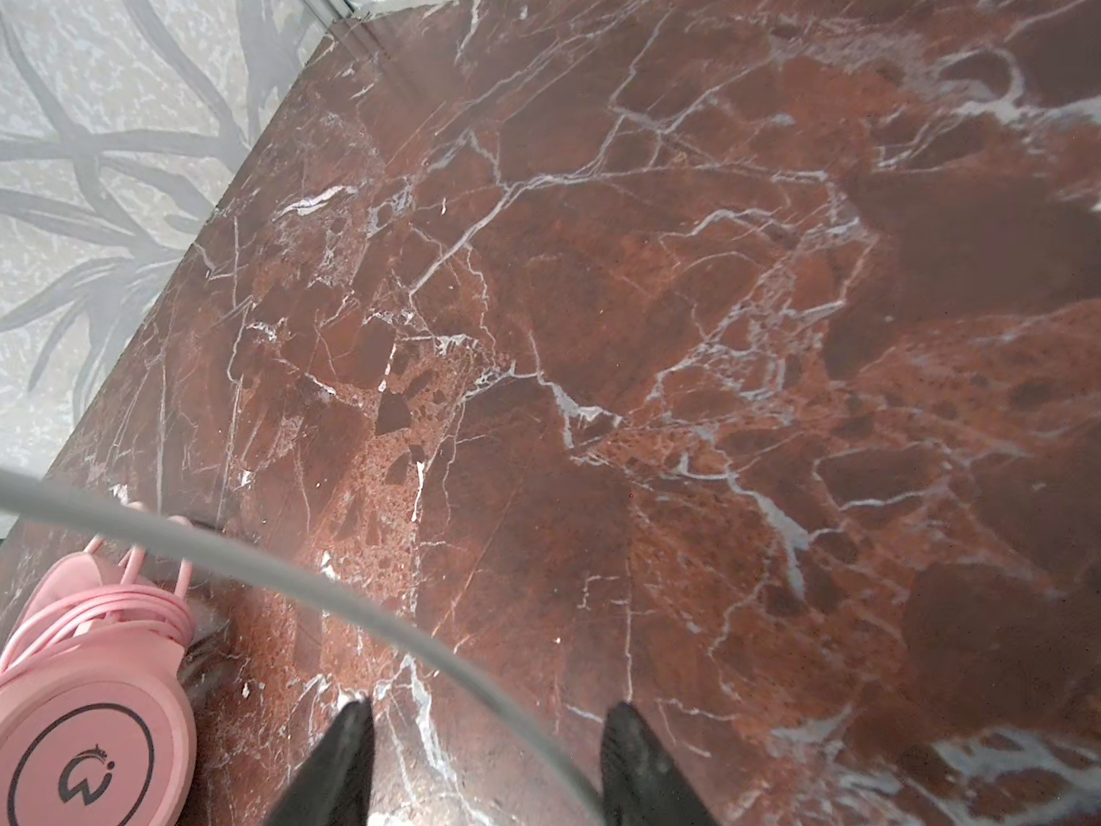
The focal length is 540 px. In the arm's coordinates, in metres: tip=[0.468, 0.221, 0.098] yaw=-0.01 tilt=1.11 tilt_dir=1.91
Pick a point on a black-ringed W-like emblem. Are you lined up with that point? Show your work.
Black-ringed W-like emblem: pixel (68, 790)
Spot straight below the gripper: (647, 736)
Offset right in the picture: about -0.230 m
Offset up in the picture: about -0.014 m
Picture right, in the arm's axes = (cos(yaw), sin(yaw)) = (cos(-0.01), sin(-0.01)) = (1.000, -0.010)
Picture up, in the arm's axes = (-sin(yaw), cos(yaw)) = (0.010, 1.000)
Move = offset right * picture right + offset up * picture up = -0.230 * (1.000, -0.010) + (-0.014) * (0.010, 1.000) = (-0.230, -0.012) m
Target = tip + move = (0.468, 0.221) + (-0.230, -0.012) = (0.238, 0.209) m
Distance to move = sqrt((-0.230)^2 + (-0.012)^2) = 0.230 m
Lined up (within 0.02 m)? 0.230 >= 0.02, so no
